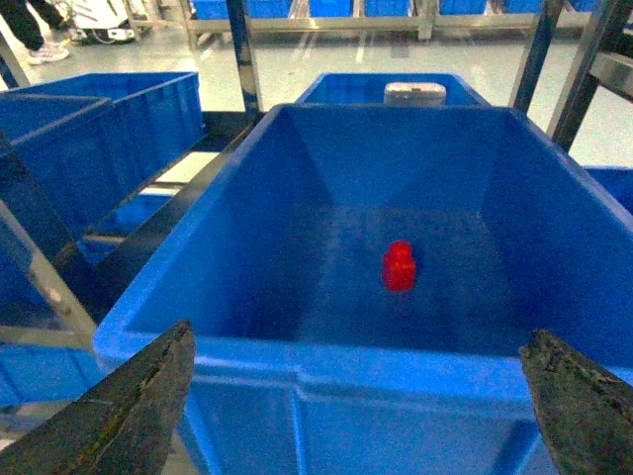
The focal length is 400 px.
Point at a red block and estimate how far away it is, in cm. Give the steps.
Position in the image: (400, 265)
Edge pixels: (399, 240), (399, 291)
Apparent span = 291 - 240 = 51 px
Real span ≈ 6.4 cm
Distance from the camera = focal length · real span / apparent span = 400 · 6.4 / 51 = 50.2 cm
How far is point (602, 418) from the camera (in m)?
0.07
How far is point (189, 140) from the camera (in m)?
1.00
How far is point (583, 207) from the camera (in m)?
0.36
